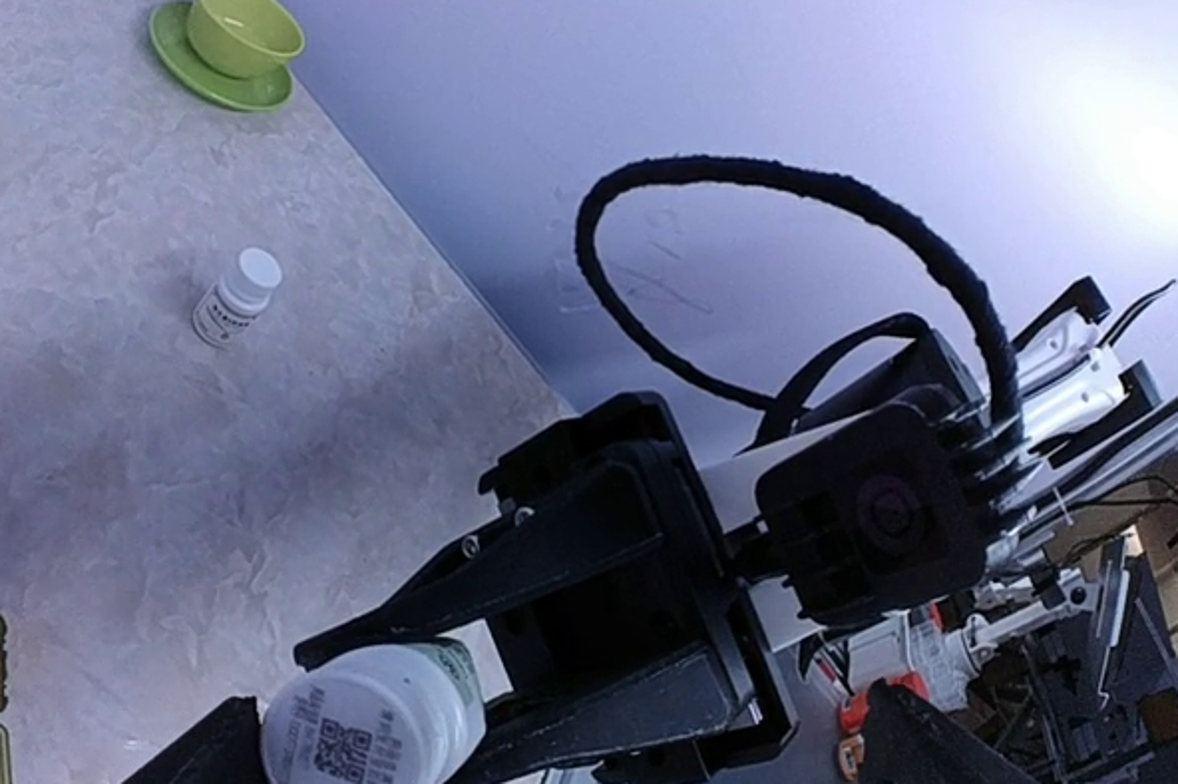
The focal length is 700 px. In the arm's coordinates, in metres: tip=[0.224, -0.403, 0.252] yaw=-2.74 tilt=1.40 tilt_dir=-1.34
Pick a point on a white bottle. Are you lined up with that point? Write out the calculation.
White bottle: at (239, 295)
Going straight down, the gripper lands at: (472, 770)
Gap right in the image ≈ -0.058 m
Gap up in the image ≈ 0.276 m
Image right, in the arm's axes = (cos(yaw), sin(yaw)) = (cos(-2.74), sin(-2.74)) = (-0.920, -0.391)
Image up, in the arm's axes = (-sin(yaw), cos(yaw)) = (0.391, -0.920)
Move = gap right * image right + gap up * image up = -0.058 * (-0.920, -0.391) + 0.276 * (0.391, -0.920) = (0.161, -0.231) m
Goal = tip + move = (0.224, -0.403) + (0.161, -0.231) = (0.385, -0.634) m
Length of the move = sqrt(0.161^2 + (-0.231)^2) = 0.282 m
Lined up (within 0.02 m)? 0.282 >= 0.02, so no
